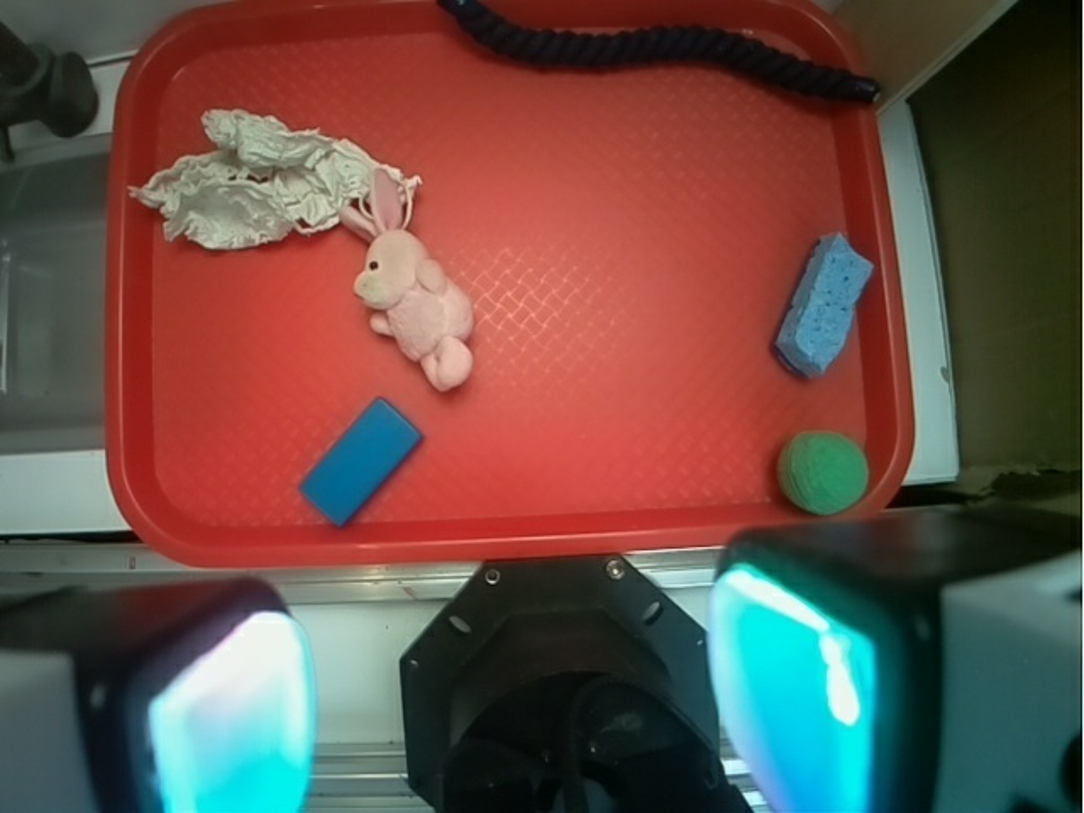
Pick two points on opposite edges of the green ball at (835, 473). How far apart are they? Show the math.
Real span ≈ 4.3 cm
Edges: (779, 473), (869, 473)
Span in the image = 869 − 779 = 90 px
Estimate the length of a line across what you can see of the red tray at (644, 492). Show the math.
Real span ≈ 41.9 cm
Edges: (109, 283), (898, 283)
Span in the image = 898 − 109 = 789 px
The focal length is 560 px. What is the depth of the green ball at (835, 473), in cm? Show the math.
Distance from the camera = focal length × real span / span in the image = 560 × 4.3 / 90 = 26.8 cm
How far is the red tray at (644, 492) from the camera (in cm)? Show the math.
Distance from the camera = focal length × real span / span in the image = 560 × 41.9 / 789 = 29.7 cm
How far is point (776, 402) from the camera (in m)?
0.299
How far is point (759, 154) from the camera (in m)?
0.308
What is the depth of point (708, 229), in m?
0.305
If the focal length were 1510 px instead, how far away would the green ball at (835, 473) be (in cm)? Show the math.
Distance from the camera = focal length × real span / span in the image = 1510 × 4.3 / 90 = 72.1 cm
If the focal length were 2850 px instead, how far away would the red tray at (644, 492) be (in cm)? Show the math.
Distance from the camera = focal length × real span / span in the image = 2850 × 41.9 / 789 = 151.3 cm
